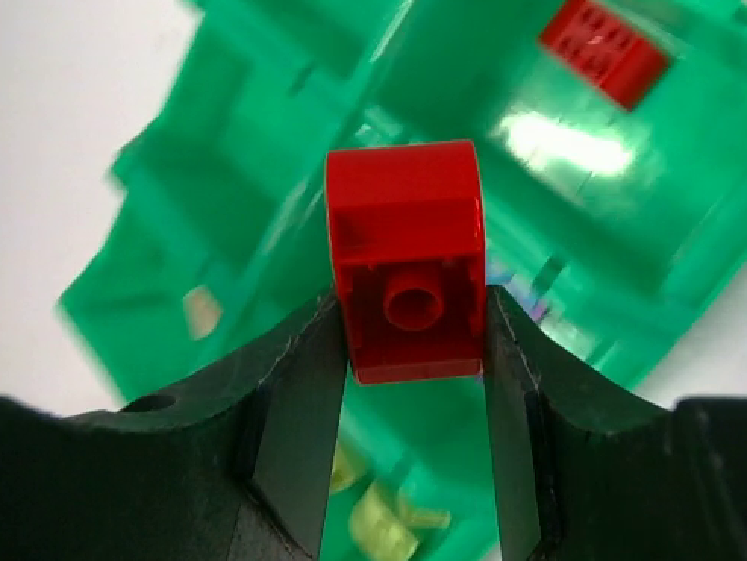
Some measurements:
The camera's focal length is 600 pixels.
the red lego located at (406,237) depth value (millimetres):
126
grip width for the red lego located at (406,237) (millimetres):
32
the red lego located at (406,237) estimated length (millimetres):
54
